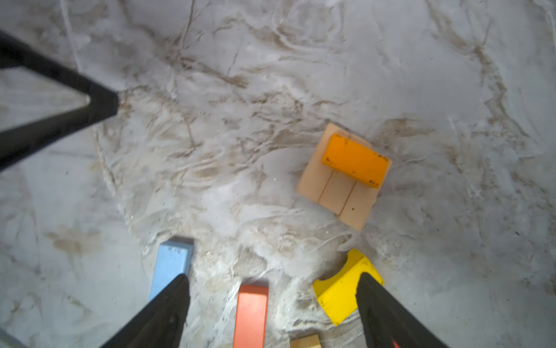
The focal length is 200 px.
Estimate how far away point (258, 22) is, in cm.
22.0
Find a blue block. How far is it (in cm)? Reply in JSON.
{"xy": [174, 255], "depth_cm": 19.1}
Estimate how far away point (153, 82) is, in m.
0.215
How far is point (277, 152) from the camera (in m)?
0.213
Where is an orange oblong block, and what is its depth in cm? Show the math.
Pixel: (352, 158)
Edges: (327, 146), (385, 175)
Size in pixels = √((385 − 327)² + (175 − 146)²) = 65 px
Physical size ≈ 6.0 cm
Distance = focal length × physical size ÷ size in pixels = 200 × 6.0 ÷ 65 = 18.5 cm
